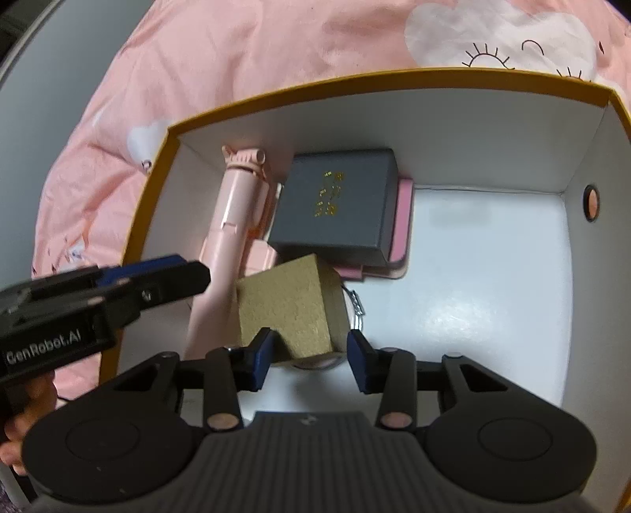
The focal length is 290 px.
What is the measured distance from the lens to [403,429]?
0.05m

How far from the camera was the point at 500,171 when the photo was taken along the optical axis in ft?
0.55

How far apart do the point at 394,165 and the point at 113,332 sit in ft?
0.62

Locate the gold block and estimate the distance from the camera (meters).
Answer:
(290, 305), 0.151 meters

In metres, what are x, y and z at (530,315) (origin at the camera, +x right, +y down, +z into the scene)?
(0.152, 0.034, 0.161)

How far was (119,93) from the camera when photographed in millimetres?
270

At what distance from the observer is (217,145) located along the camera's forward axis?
8.17 inches

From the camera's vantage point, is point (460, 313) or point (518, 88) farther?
point (460, 313)

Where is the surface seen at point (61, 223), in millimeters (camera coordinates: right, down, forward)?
(-414, -70, 356)

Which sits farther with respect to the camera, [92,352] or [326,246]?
[326,246]

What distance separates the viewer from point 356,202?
177mm

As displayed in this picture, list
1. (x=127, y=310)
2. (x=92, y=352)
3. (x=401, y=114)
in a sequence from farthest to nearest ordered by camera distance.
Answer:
(x=401, y=114), (x=127, y=310), (x=92, y=352)

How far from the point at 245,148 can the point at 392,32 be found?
0.544 feet

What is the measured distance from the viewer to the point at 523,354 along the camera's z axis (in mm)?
156

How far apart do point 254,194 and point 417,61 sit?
18.8 centimetres

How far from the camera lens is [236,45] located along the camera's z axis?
231mm

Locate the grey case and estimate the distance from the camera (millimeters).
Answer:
(335,207), 182 millimeters

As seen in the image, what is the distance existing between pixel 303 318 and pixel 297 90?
12.3 centimetres

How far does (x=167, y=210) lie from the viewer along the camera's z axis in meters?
0.20

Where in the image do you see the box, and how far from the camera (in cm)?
(150, 189), 18.6 cm
